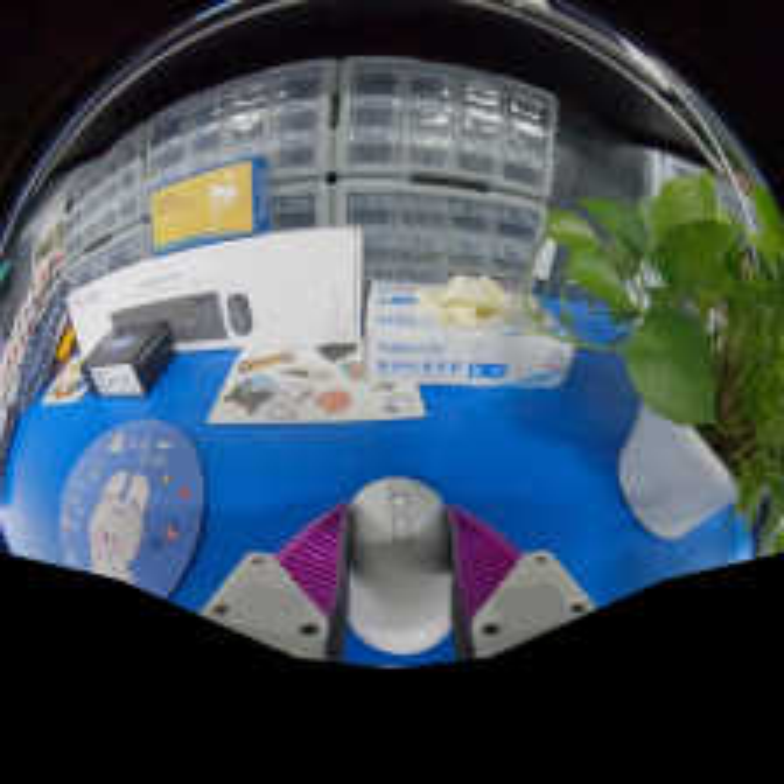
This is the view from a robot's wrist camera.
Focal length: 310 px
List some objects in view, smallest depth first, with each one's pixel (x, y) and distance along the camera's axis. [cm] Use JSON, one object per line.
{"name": "yellow and blue box", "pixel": [222, 201], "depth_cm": 23.6}
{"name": "clear plastic drawer cabinet", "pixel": [299, 204], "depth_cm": 30.3}
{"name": "sticker sheet", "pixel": [302, 383], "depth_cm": 30.4}
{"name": "white keyboard box", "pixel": [299, 288], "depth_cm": 31.0}
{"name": "clear plastic drawer cabinet", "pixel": [414, 232], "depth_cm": 34.4}

